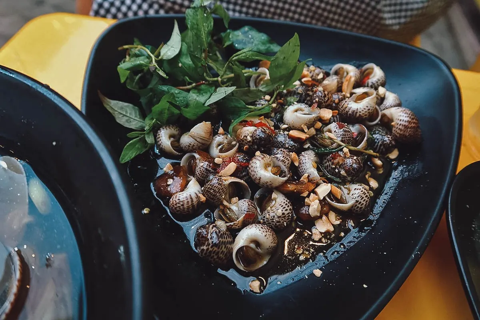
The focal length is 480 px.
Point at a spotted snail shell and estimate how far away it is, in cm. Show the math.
Position in the image: (254, 247)
Opposite edges: (238, 268), (268, 227)
Span in pixels = √((268 - 238)² + (268 - 227)²) = 51 px
True span ≈ 2.8 cm
Depth = focal length × true span / span in pixels = 480 × 2.8 / 51 = 26.4 cm
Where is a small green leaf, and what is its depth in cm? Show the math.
Position in the image: (252, 40)
Opposite edges: (224, 35), (280, 47)
Span in pixels = √((280 - 224)² + (47 - 35)²) = 57 px
True span ≈ 4.1 cm
Depth = focal length × true span / span in pixels = 480 × 4.1 / 57 = 34.5 cm
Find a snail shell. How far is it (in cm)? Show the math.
Position in the image: (225, 189)
Opposite edges: (202, 189), (249, 189)
Span in pixels = 249 - 202 = 47 px
True span ≈ 2.8 cm
Depth = focal length × true span / span in pixels = 480 × 2.8 / 47 = 28.6 cm
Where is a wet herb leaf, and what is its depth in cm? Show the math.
Position in the image: (124, 113)
Opposite edges: (98, 96), (144, 126)
Span in pixels = √((144 - 98)² + (126 - 96)²) = 55 px
True span ≈ 3.6 cm
Depth = focal length × true span / span in pixels = 480 × 3.6 / 55 = 31.4 cm
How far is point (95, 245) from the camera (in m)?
0.20
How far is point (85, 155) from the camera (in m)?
0.21
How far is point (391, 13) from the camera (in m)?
0.47
